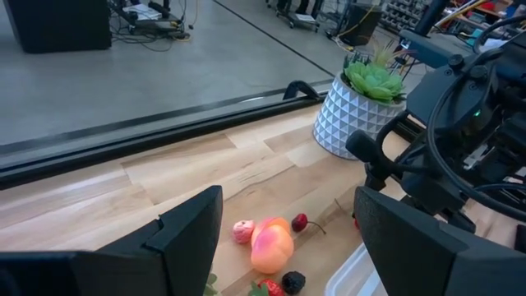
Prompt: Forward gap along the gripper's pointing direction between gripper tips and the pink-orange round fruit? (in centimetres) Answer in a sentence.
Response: Moving straight along its axis, the tool tip reaches the level of the pink-orange round fruit after 15.1 cm.

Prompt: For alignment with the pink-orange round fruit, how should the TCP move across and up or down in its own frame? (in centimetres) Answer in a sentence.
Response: The end effector points straight at the pink-orange round fruit after shifting 0.2 cm left and 14.9 cm down.

